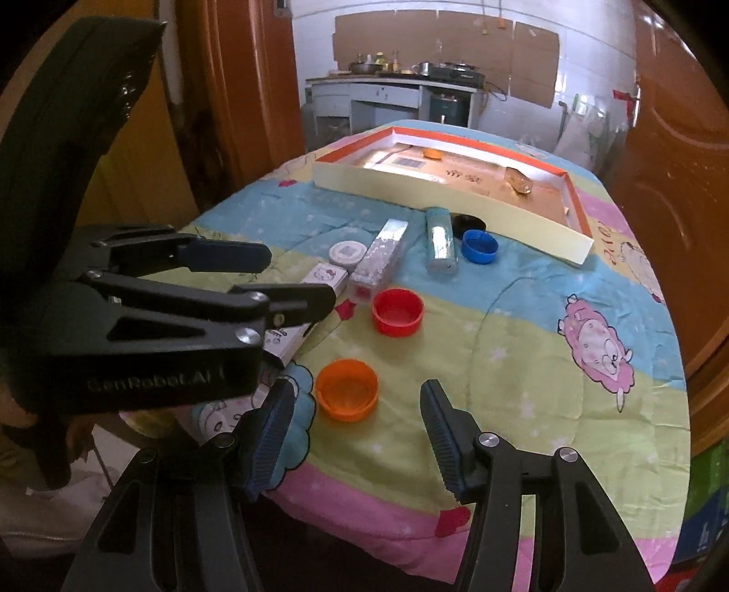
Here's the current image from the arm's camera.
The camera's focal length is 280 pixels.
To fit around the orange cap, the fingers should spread 1.2 in.
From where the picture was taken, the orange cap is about 5.4 in away.
